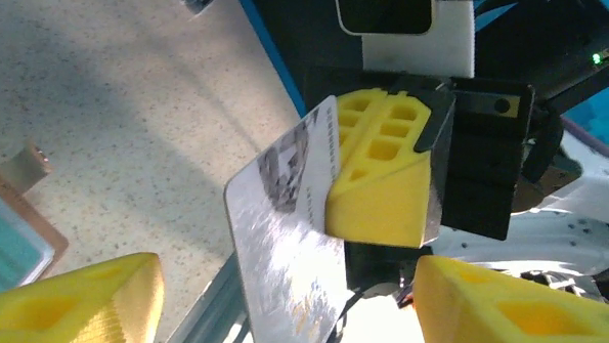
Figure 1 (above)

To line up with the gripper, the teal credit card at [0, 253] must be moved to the right in this image.
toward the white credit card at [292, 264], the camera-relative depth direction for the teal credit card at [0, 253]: closer
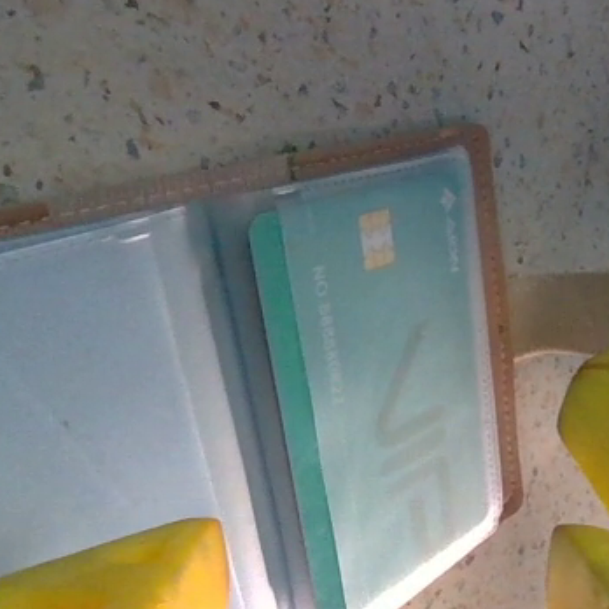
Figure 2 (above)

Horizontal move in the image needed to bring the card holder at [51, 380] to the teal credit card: right.
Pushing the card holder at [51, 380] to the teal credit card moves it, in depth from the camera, farther
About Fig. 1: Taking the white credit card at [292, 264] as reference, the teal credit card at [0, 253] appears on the left side in the photo.
